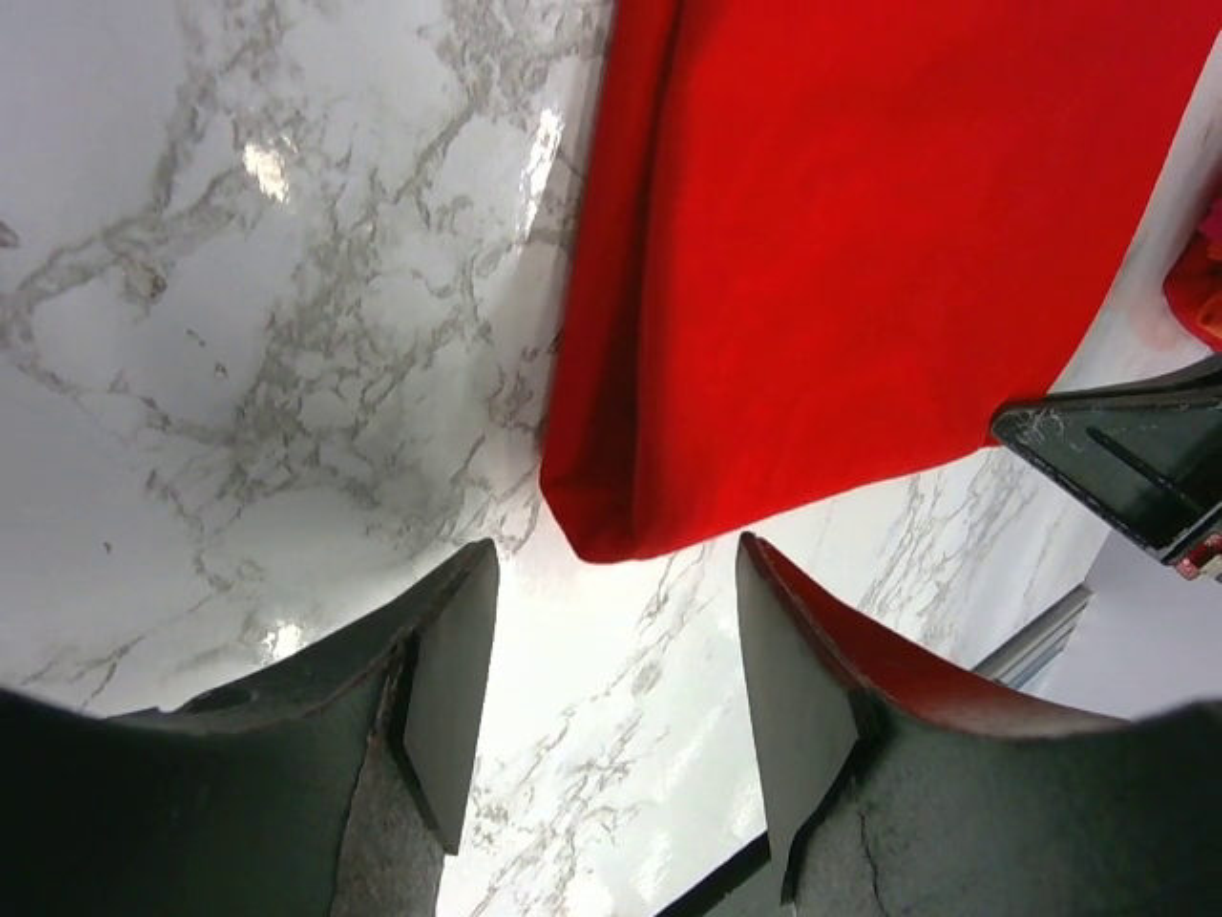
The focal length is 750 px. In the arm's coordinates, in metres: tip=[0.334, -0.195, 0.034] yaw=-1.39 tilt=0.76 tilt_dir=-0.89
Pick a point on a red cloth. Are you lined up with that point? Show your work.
Red cloth: pixel (863, 211)
Where the gripper would land if lowered straight down: (578, 528)
Gap right in the picture: about 0.088 m
Gap up in the picture: about 0.052 m
Picture right, in the arm's axes = (cos(yaw), sin(yaw)) = (cos(-1.39), sin(-1.39)) = (0.180, -0.984)
Picture up, in the arm's axes = (-sin(yaw), cos(yaw)) = (0.984, 0.180)
Move = gap right * picture right + gap up * picture up = 0.088 * (0.180, -0.984) + 0.052 * (0.984, 0.180) = (0.067, -0.077) m
Goal = tip + move = (0.334, -0.195) + (0.067, -0.077) = (0.401, -0.272) m
Length of the move = sqrt(0.067^2 + (-0.077)^2) = 0.102 m
Lined up (within 0.02 m)? 0.102 >= 0.02, so no
